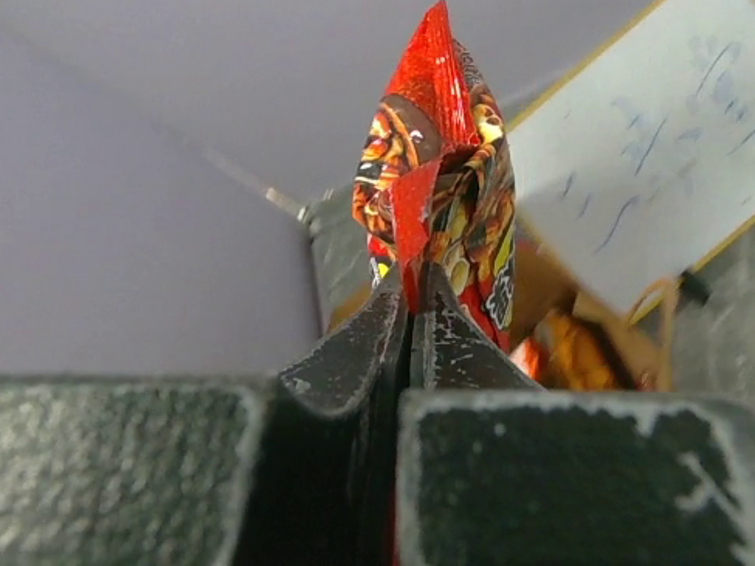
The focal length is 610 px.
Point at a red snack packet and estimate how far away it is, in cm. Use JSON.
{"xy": [433, 197], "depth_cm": 13.7}
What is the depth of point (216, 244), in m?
0.658
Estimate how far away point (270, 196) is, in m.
0.800
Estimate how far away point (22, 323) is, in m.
0.426
